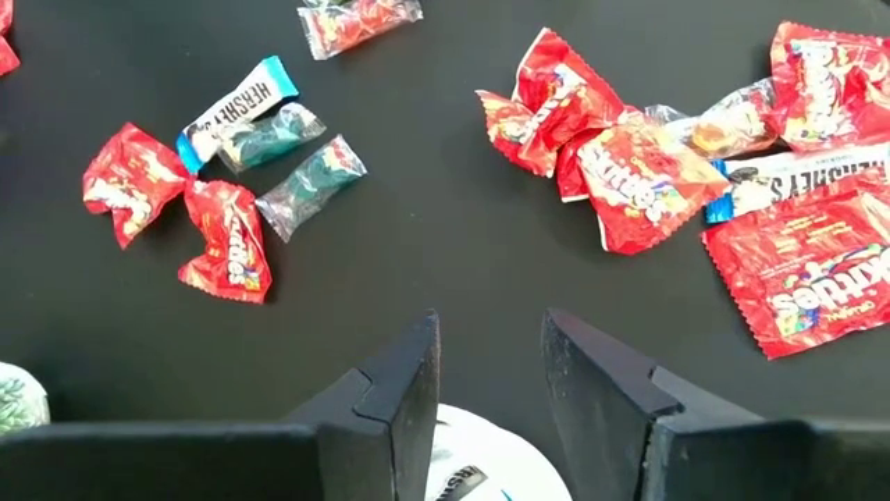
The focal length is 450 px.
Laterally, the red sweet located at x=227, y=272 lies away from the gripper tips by 159 mm to the left.
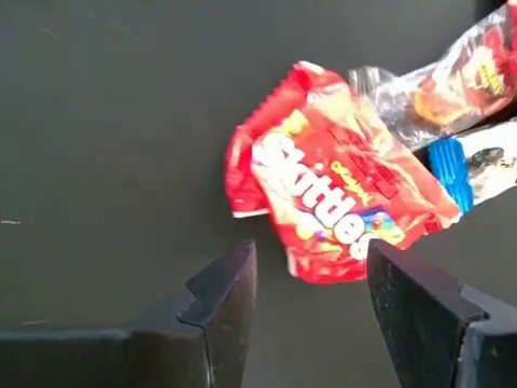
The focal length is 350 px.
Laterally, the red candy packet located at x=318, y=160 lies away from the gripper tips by 2 mm to the right.
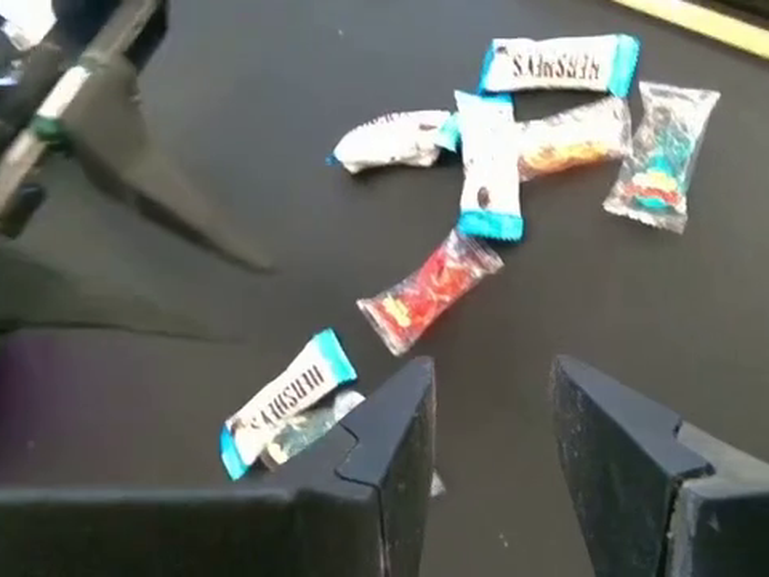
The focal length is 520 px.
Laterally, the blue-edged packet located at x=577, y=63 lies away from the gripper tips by 59 mm to the right.
